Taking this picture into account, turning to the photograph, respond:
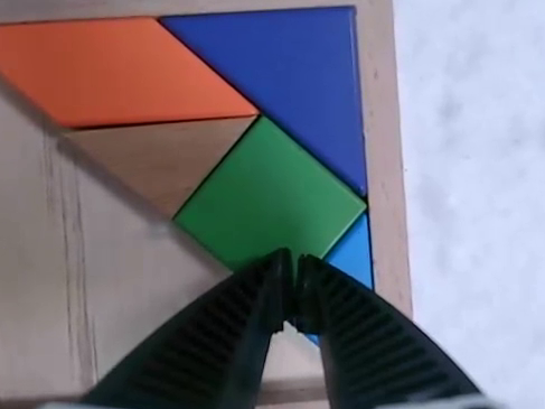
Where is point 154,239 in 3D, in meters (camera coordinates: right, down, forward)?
(-0.032, 0.009, 0.142)

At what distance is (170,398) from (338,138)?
76mm

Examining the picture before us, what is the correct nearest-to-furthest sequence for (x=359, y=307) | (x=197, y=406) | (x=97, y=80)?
(x=197, y=406) → (x=359, y=307) → (x=97, y=80)

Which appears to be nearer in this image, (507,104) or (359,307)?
(359,307)

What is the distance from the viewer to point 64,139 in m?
0.14

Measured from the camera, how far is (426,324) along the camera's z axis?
0.14 metres

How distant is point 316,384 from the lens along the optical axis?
14.5 cm

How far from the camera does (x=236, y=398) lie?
0.10 meters

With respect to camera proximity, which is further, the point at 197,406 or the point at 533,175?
the point at 533,175

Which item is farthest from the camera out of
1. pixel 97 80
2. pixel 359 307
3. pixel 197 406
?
pixel 97 80

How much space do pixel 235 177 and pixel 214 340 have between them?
0.153 ft

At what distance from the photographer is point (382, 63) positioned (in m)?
0.13

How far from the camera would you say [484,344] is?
14.4cm

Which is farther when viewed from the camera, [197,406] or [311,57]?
[311,57]

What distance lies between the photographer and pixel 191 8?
131mm

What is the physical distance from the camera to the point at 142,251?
0.14m

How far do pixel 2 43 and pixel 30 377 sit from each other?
0.09 m

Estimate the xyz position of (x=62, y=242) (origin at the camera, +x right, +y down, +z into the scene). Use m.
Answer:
(-0.057, 0.010, 0.143)

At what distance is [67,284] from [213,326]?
0.06m

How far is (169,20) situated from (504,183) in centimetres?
10.2

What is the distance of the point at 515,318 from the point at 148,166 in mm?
112

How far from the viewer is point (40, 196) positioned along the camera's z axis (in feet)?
0.47

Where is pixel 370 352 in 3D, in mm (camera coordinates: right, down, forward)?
(19, 28, 95)
